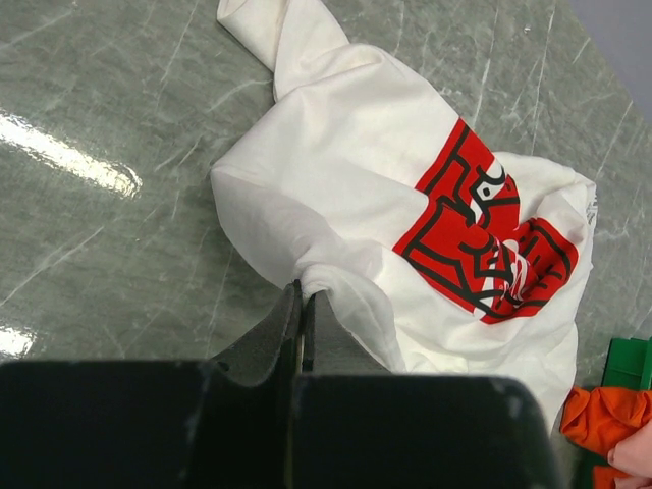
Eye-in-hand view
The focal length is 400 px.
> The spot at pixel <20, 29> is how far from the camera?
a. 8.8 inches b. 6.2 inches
a
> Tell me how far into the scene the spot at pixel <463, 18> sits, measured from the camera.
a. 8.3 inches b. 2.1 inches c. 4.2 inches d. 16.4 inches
d
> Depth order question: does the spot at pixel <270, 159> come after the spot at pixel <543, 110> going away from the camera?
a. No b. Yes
a
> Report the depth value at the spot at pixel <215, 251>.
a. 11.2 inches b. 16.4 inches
a
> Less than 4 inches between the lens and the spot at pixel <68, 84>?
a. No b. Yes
a
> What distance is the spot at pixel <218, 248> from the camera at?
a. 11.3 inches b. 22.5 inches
a
